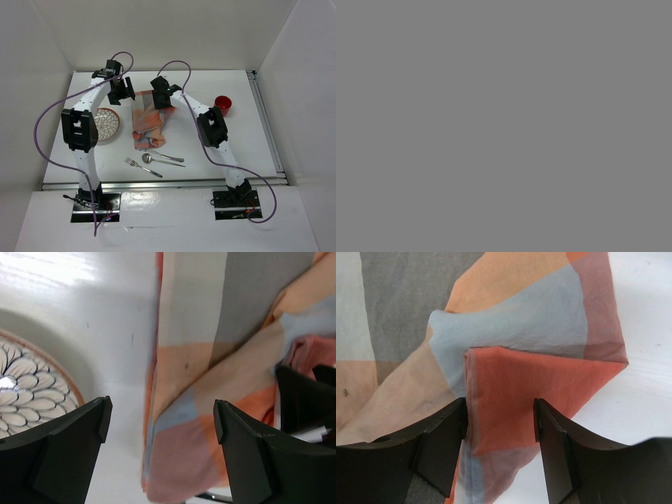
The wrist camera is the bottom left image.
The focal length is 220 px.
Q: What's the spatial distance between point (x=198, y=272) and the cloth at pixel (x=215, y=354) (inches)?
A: approx. 4 inches
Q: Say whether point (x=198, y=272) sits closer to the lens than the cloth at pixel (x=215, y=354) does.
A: yes
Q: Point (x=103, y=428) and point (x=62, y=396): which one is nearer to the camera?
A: point (x=103, y=428)
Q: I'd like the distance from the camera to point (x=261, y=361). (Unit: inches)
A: approx. 9 inches
